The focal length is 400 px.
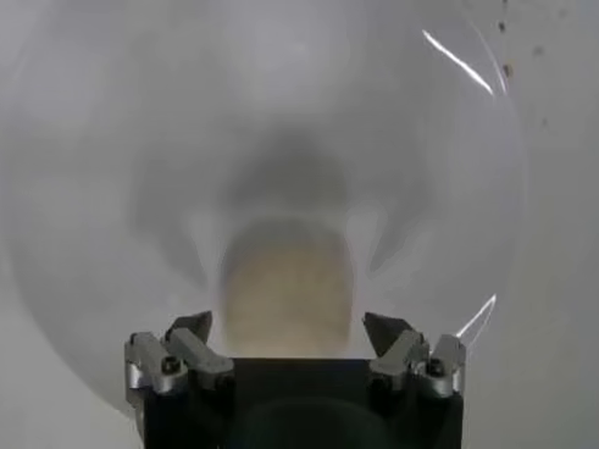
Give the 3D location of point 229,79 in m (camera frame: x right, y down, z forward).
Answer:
(-0.043, -0.089, 0.243)

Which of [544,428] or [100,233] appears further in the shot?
[544,428]

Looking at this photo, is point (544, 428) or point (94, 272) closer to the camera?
point (94, 272)

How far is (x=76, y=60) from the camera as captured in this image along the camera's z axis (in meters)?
0.221

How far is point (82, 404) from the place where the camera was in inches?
9.28

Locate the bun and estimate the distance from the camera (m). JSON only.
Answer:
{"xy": [287, 286], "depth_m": 0.255}

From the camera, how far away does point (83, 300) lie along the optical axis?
23.2 cm

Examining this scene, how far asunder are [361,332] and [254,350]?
7.2 centimetres

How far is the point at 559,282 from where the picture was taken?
29.5cm

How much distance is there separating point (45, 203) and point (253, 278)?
132 millimetres

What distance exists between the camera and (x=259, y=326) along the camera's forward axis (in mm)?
253

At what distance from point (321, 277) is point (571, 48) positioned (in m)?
0.237

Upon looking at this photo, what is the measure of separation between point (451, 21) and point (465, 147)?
0.277ft

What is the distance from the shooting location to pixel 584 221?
297 mm

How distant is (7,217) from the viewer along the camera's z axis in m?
0.221

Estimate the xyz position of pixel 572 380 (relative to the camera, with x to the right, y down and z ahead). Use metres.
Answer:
(0.196, 0.112, 0.301)

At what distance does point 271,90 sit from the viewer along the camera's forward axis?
0.248 m
